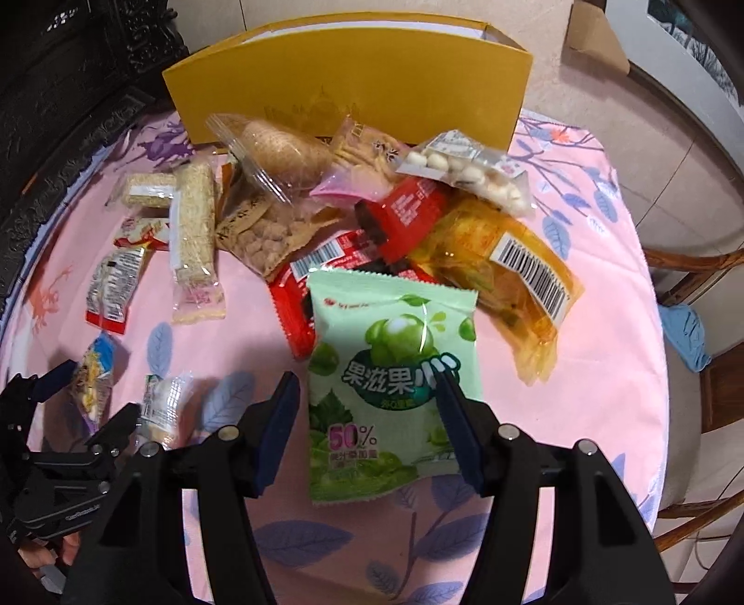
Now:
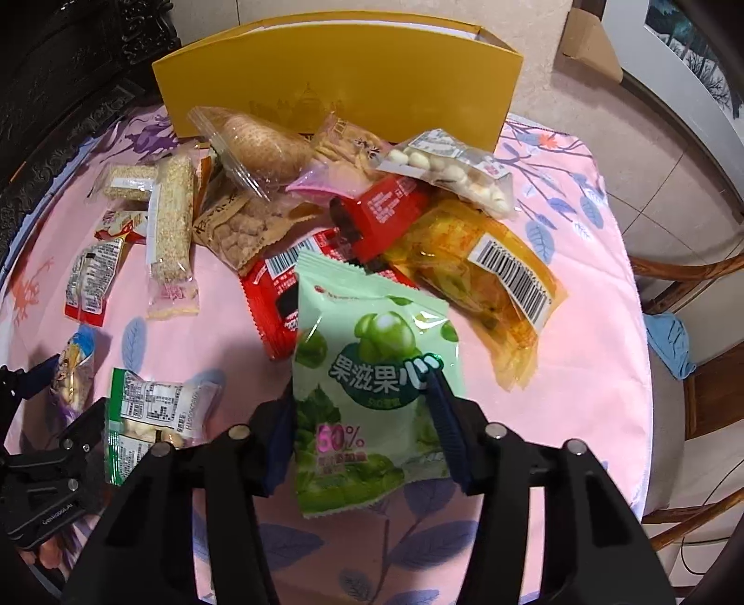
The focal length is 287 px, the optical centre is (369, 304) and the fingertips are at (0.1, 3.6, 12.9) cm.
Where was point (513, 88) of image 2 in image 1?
[524, 87]
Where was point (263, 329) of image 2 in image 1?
[289, 330]
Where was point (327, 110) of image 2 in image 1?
[342, 113]
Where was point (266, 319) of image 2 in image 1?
[292, 320]
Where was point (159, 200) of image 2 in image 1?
[180, 207]
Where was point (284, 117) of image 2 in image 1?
[299, 121]
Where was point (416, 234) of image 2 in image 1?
[439, 234]
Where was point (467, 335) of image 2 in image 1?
[488, 332]
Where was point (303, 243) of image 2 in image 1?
[326, 246]
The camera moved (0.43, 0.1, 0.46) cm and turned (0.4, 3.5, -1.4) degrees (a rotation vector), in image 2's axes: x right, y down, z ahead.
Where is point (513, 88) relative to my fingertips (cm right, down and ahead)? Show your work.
In image 1: (524, 87)
Lens distortion: too large to triangulate
Depth ≈ 13.6 cm
Right of the camera ≈ 9.9 cm
Down from the camera ≈ -15.0 cm
Offset = (right, down, depth) - fingertips = (9.9, -15.0, 13.6) - (0.1, 3.6, 12.9) = (9.8, -18.6, 0.7) cm
If I closed now, would that point be between the fingertips? no
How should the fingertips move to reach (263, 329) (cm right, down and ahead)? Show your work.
In image 1: (289, 330)
Lens distortion: small
Without the rotation = (289, 330) rotated by (-0.4, -3.5, 1.4) degrees = (269, 330)
Parallax in x = 269 - 263 = 6 px, too small to triangulate
Depth ≈ 14.1 cm
Right of the camera ≈ -5.5 cm
Down from the camera ≈ 1.3 cm
Offset = (right, down, depth) - fingertips = (-5.5, 1.3, 14.1) - (0.1, 3.6, 12.9) = (-5.6, -2.3, 1.2) cm
If I closed now, would that point be between the fingertips? no
